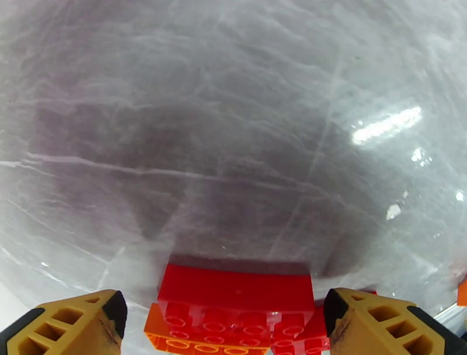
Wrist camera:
Question: What is the Euclidean distance from the gripper fingertips to the red brick at pixel (236, 292), in cm?
Answer: 0.6

Question: Relative to the gripper, is the orange brick at pixel (175, 339) on the left? (Y/N)
Answer: Y

